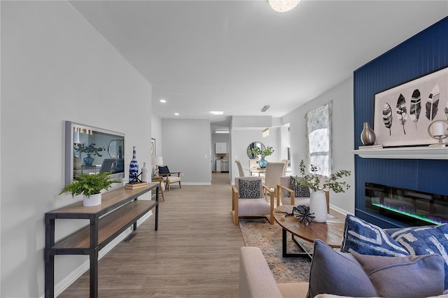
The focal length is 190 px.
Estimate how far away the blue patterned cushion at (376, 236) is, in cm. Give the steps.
Opposite edges: (341, 243), (409, 254)
True size ≈ 29.8 cm
Size in the image = sqrt((409 - 341)^2 + (254 - 243)^2) = 69 px
Depth = focal length * true size / size in the image = 190 * 29.8 / 69 = 82.1 cm
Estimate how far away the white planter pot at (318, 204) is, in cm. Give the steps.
Opposite edges: (317, 190), (320, 223)
True size ≈ 37.5 cm
Size in the image = sqrt((320 - 317)^2 + (223 - 190)^2) = 33 px
Depth = focal length * true size / size in the image = 190 * 37.5 / 33 = 215.9 cm
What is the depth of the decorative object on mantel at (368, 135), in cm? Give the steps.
Opposite edges: (367, 122), (367, 145)
True size ≈ 35.4 cm
Size in the image = 145 - 122 = 23 px
Depth = focal length * true size / size in the image = 190 * 35.4 / 23 = 292.4 cm
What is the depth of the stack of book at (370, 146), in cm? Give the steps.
Opposite edges: (358, 148), (382, 146)
True size ≈ 36.3 cm
Size in the image = sqrt((382 - 358)^2 + (148 - 146)^2) = 24 px
Depth = focal length * true size / size in the image = 190 * 36.3 / 24 = 287.4 cm
